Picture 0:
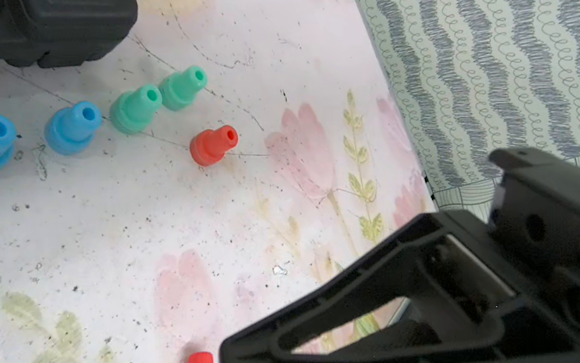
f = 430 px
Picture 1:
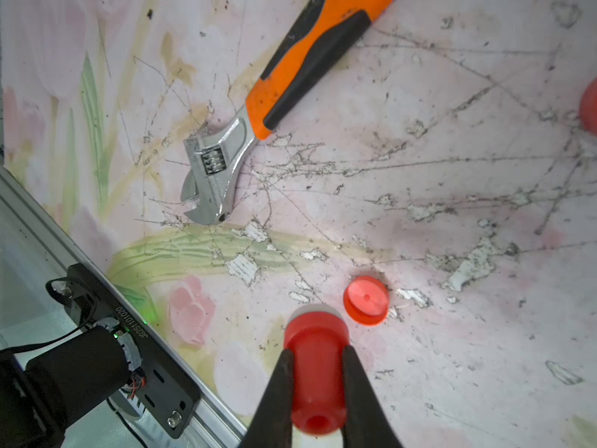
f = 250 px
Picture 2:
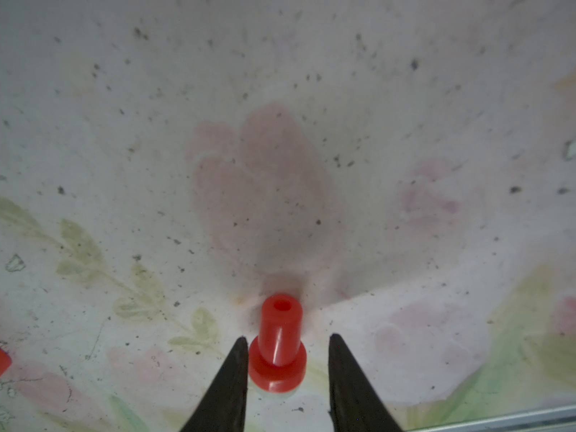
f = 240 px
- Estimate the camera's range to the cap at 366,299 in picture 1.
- 14.7 cm
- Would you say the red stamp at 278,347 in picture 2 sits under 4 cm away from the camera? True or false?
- False
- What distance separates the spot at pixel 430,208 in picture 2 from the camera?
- 8.5 cm
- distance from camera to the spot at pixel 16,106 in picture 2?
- 8.1 cm
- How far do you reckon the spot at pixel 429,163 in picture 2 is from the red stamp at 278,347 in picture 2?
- 8.3 cm
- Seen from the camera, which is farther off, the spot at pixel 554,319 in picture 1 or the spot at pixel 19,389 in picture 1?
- The spot at pixel 19,389 in picture 1
